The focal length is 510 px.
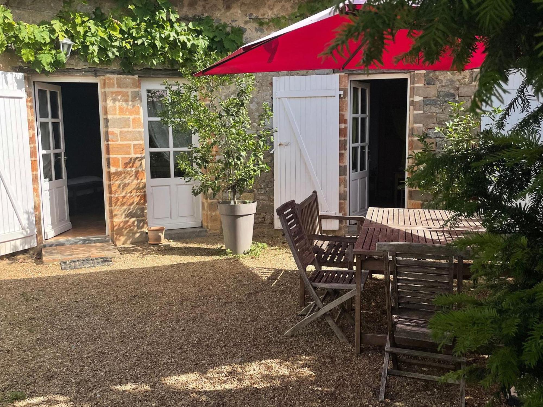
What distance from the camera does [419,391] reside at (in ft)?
9.36

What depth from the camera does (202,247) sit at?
6.67 metres

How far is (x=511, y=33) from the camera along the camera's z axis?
79 cm

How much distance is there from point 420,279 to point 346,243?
1.92 metres

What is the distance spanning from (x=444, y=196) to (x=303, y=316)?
3.17 m

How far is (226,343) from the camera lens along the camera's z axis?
363cm

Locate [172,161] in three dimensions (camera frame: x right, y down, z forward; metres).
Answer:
(-1.39, -0.59, 7.14)

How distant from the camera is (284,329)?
383 cm

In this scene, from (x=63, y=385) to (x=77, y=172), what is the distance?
922 centimetres

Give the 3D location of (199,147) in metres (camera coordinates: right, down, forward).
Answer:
(-0.92, -0.73, 6.53)

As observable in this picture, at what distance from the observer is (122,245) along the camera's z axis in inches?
268

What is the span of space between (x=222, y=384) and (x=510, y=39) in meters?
2.68

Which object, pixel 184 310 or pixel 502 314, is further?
pixel 184 310

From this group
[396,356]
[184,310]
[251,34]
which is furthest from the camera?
[251,34]

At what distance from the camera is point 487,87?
67 centimetres

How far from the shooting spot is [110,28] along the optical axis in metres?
6.31

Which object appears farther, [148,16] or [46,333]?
[148,16]

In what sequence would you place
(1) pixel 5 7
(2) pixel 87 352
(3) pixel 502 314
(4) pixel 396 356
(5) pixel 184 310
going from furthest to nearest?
(1) pixel 5 7 > (5) pixel 184 310 > (2) pixel 87 352 > (4) pixel 396 356 > (3) pixel 502 314

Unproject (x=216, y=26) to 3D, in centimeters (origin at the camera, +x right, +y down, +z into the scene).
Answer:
(-74, -238, 684)

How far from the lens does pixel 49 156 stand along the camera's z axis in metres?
6.82

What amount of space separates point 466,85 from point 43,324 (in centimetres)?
533

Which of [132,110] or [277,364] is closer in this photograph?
[277,364]

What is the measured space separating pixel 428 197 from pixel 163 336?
4120 mm
